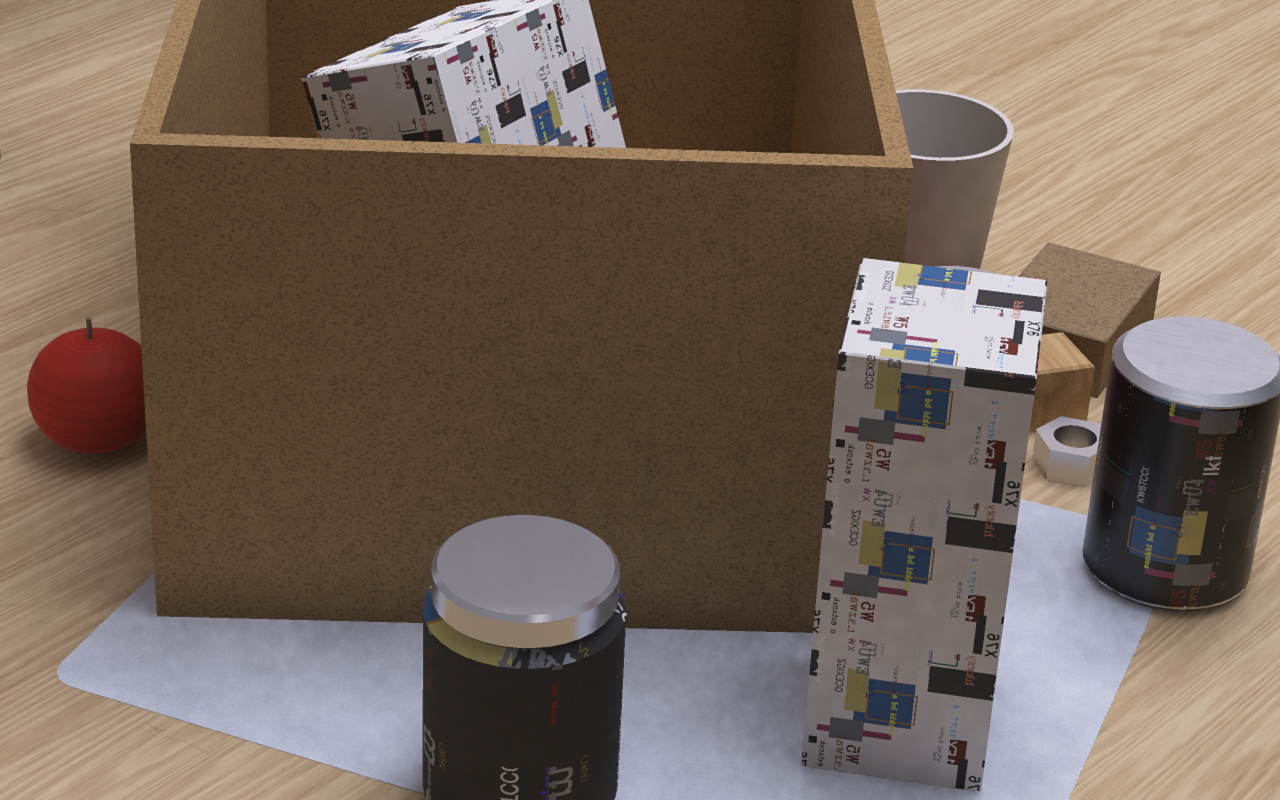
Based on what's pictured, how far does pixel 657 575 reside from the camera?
1154mm

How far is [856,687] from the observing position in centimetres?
106.7

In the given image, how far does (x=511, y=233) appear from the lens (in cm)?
107.0

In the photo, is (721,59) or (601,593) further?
(721,59)

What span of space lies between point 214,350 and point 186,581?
11.3cm

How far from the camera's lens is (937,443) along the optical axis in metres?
1.01

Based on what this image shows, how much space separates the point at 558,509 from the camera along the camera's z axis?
113.6 centimetres

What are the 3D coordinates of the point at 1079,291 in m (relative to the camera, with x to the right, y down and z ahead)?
(0.220, -0.054, 1.378)

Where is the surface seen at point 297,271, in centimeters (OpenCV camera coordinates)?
(-13.4, -5.0, 107.7)

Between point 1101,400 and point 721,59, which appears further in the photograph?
point 721,59

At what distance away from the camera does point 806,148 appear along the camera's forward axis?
139.5 centimetres

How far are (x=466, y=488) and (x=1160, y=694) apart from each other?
301 mm

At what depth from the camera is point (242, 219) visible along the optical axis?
1065 mm

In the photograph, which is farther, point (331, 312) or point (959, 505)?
point (331, 312)

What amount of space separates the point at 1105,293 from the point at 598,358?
375mm

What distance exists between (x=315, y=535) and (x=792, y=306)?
22.2 cm

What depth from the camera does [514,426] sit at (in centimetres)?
111.5
